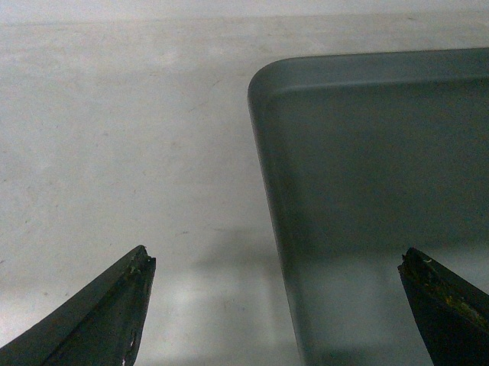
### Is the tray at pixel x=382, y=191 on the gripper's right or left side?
Right

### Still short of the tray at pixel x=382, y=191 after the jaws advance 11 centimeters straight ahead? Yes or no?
No

